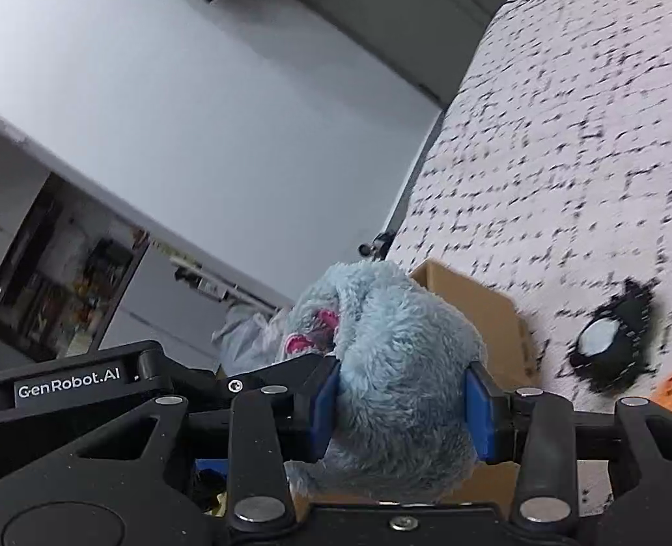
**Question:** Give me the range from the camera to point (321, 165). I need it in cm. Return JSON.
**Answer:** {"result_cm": 153}

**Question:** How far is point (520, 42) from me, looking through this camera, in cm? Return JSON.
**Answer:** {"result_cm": 54}

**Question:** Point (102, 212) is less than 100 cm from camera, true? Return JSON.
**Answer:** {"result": false}

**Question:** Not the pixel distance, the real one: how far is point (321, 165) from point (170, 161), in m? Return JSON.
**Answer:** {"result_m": 0.48}

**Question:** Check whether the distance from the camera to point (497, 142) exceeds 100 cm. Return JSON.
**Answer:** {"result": false}

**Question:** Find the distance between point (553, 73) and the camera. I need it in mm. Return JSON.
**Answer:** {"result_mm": 440}

